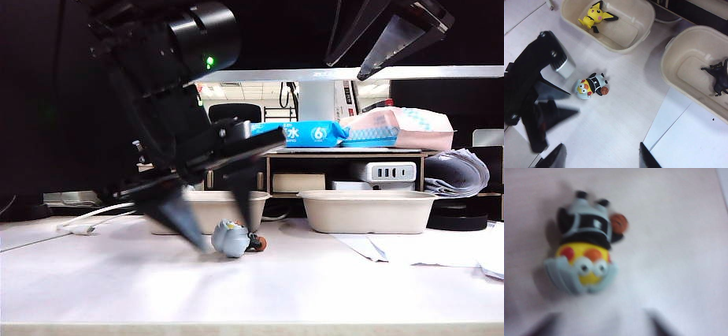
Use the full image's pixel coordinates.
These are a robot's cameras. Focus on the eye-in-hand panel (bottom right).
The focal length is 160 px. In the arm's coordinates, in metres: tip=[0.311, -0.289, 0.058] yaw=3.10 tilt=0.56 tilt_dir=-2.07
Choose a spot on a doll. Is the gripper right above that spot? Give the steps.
Doll: at (586, 255)
Going straight down, the gripper lands at: (597, 301)
Offset right in the picture ≈ -0.011 m
Offset up in the picture ≈ 0.037 m
Picture right, in the arm's axes = (cos(yaw), sin(yaw)) = (cos(3.10), sin(3.10)) = (-0.999, 0.042)
Picture up, in the arm's axes = (-sin(yaw), cos(yaw)) = (-0.042, -0.999)
Move = offset right × picture right + offset up × picture up = -0.011 × (-0.999, 0.042) + 0.037 × (-0.042, -0.999) = (0.009, -0.037) m
New position = tip + move = (0.311, -0.289) + (0.009, -0.037) = (0.320, -0.326) m
Length of the move = √(0.009² + (-0.037)²) = 0.038 m
Lined up (within 0.02 m)? 0.038 ≥ 0.02, so no
